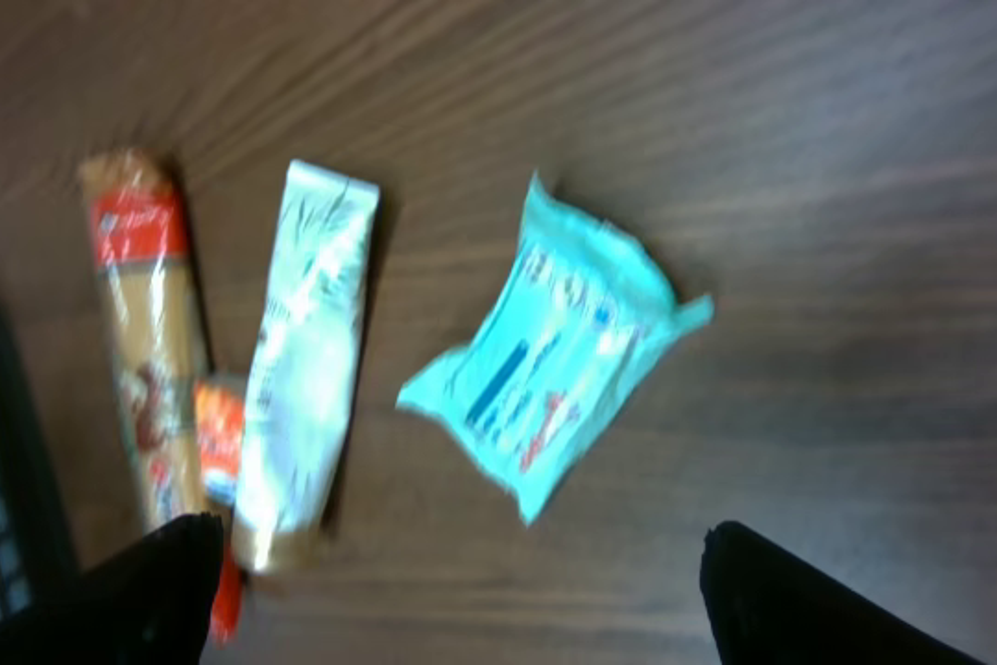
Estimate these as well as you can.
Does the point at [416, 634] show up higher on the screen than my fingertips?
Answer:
nope
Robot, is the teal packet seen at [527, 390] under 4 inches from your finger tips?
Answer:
nope
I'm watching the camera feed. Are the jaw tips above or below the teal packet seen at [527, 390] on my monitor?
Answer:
below
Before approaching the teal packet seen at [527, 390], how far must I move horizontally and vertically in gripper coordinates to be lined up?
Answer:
1.0 inches right, 1.9 inches down
